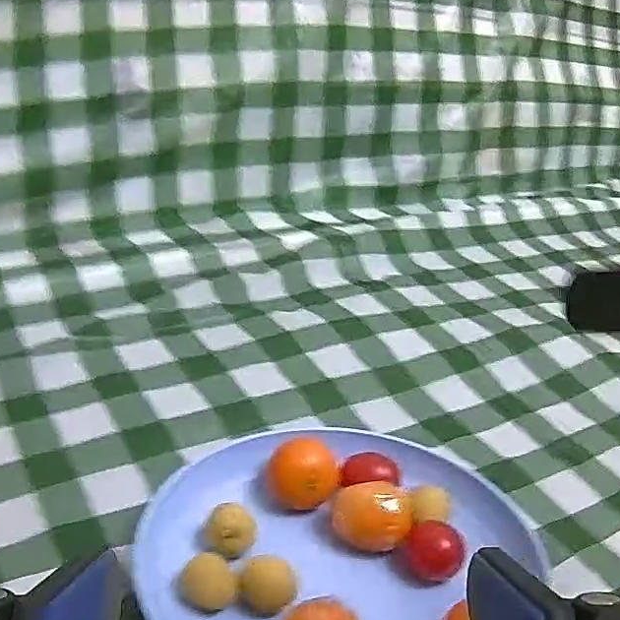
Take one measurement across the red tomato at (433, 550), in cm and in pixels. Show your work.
Actual span: about 3.0 cm
Opposite edges: (416, 577), (450, 526)
Span in the image = sqrt((450 - 416)^2 + (577 - 526)^2) = 61 px
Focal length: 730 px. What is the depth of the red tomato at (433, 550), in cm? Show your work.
Depth = focal length * actual span / span in the image = 730 * 3.0 / 61 = 35.9 cm
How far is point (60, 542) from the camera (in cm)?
36.5
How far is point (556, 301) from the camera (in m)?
0.66
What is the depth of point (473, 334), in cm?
58.3
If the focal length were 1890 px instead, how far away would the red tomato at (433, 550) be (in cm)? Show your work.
Depth = focal length * actual span / span in the image = 1890 * 3.0 / 61 = 93.0 cm
